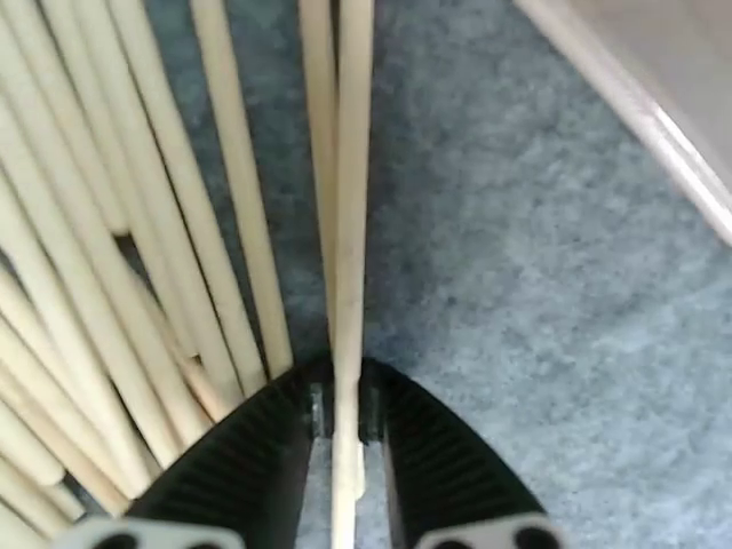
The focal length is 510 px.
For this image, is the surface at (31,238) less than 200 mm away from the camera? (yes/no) yes
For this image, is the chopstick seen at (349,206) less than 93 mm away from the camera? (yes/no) no
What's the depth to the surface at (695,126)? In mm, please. 122
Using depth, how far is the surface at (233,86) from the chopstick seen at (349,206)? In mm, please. 37
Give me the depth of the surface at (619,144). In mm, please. 124
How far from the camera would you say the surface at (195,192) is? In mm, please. 122
